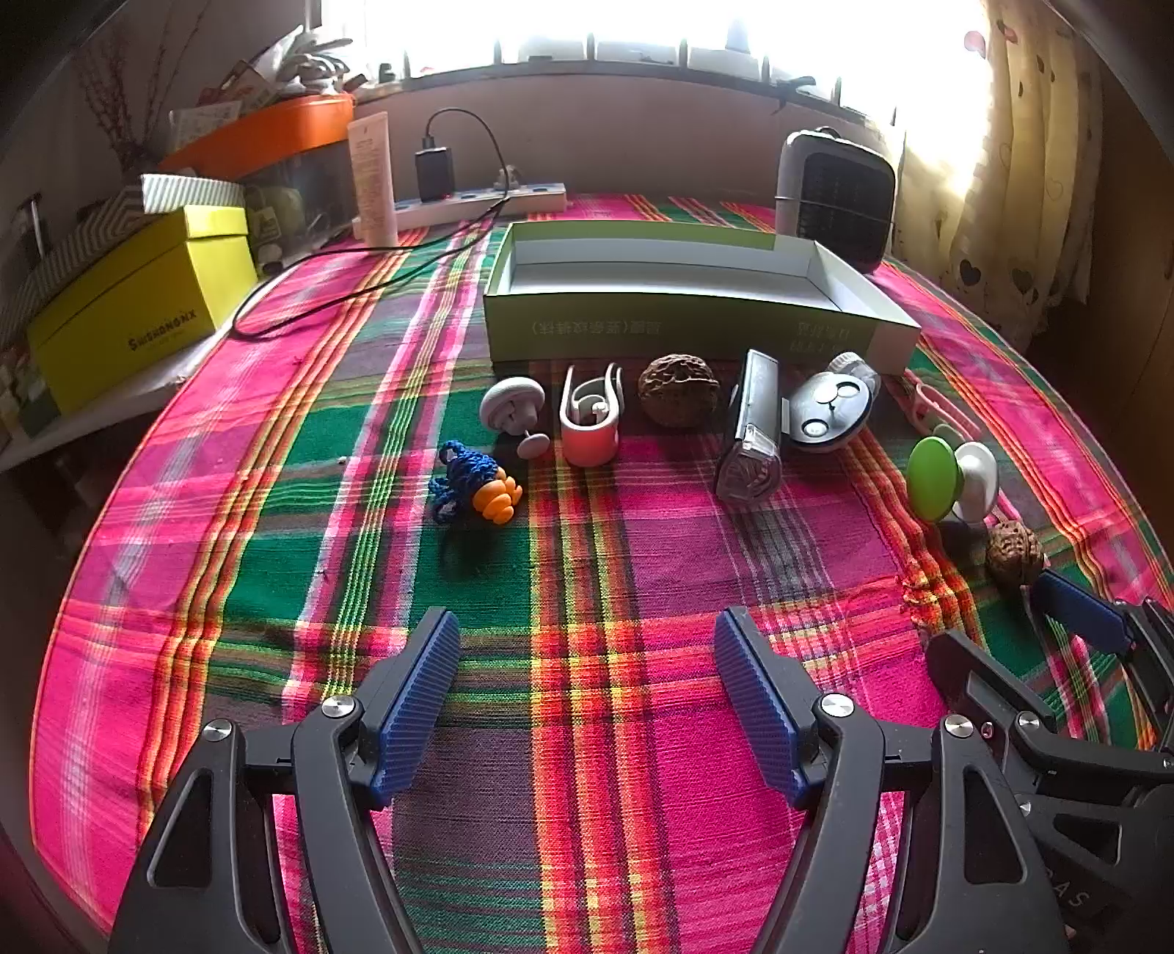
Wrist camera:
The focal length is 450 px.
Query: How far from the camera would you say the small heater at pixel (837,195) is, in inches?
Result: Around 11.3 in
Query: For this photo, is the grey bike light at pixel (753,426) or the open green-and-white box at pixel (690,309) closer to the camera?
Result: The grey bike light
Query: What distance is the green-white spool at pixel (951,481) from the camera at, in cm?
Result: Around 12.7 cm
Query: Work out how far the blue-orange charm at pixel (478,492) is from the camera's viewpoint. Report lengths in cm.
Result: Around 13.7 cm
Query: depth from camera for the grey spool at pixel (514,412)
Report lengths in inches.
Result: Around 6.3 in
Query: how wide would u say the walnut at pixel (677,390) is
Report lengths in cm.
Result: Around 3.2 cm
